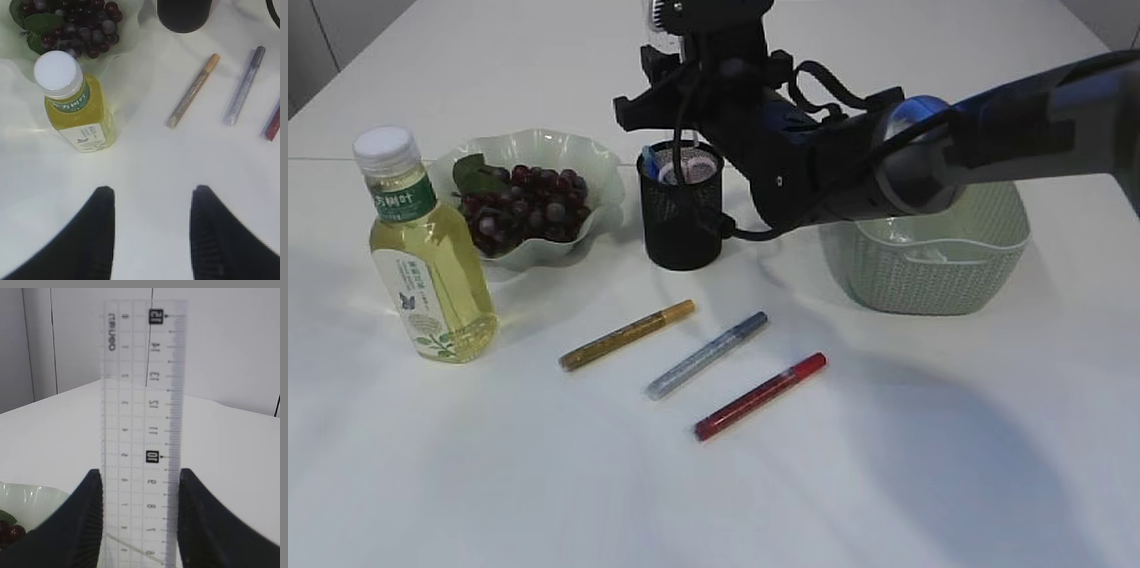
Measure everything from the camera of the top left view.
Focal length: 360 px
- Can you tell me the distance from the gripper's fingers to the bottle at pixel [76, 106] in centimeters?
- 24.2cm
